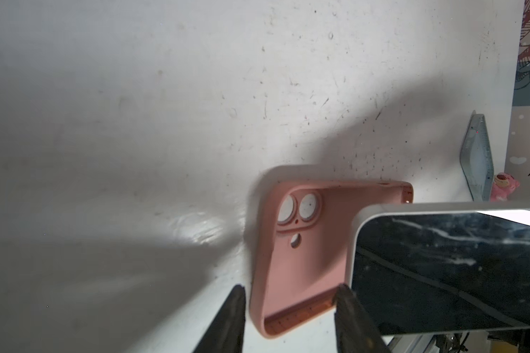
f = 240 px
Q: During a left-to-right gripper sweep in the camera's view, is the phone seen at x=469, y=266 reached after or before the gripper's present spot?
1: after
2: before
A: 1
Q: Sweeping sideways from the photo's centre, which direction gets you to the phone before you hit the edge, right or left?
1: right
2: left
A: 1
